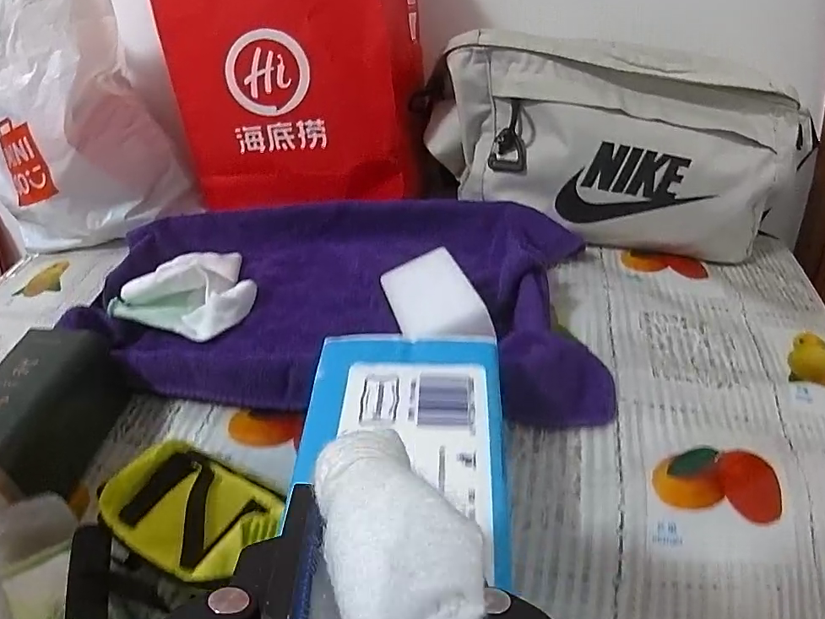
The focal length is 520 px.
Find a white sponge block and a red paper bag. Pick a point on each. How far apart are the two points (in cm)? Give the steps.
White sponge block: pixel (437, 301), depth ≈ 30.2 cm
Red paper bag: pixel (298, 73), depth ≈ 40.4 cm
Offset in the image plane ≈ 24.2 cm
Depth offset = 40.4 - 30.2 = 10.2 cm
Distance = √(offset in the image plane² + depth offset²) = √(24.2² + 10.2²) = 26.3 cm
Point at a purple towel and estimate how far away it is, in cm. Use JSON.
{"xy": [315, 293], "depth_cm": 39.7}
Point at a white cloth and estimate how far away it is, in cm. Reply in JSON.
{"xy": [399, 555], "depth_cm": 8.8}
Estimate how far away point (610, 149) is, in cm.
35.6
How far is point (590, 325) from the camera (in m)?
0.341
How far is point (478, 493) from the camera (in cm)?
18.9
